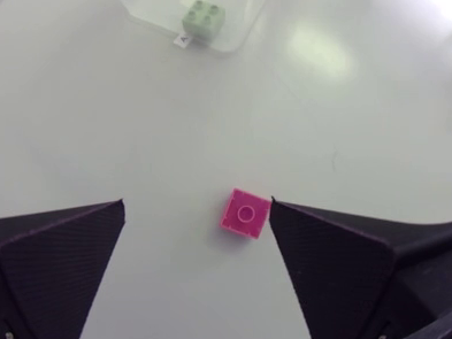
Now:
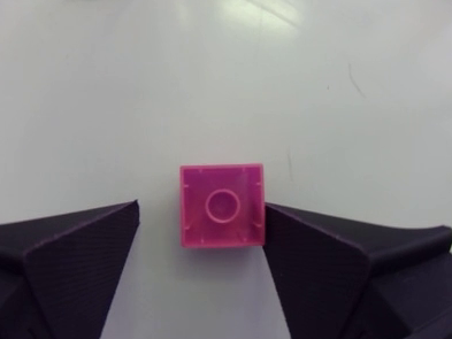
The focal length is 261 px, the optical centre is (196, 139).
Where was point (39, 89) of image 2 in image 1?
[145, 104]
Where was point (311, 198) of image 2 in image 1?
hidden
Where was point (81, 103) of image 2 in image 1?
[172, 125]
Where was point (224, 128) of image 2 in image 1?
[249, 167]
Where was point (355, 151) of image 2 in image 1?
[318, 203]
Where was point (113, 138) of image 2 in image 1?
[187, 152]
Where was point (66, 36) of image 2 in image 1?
[170, 75]
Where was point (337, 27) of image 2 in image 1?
[339, 125]
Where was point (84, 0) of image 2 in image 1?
[186, 51]
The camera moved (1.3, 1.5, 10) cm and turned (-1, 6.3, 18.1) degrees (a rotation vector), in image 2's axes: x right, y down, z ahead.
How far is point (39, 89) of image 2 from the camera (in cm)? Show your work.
Same point in image 1: (145, 104)
Lens distortion: too large to triangulate
Estimated depth ≈ 13.7 cm
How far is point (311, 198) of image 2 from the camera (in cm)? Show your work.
Same point in image 1: hidden, so can't triangulate
Estimated depth ≈ 11.5 cm
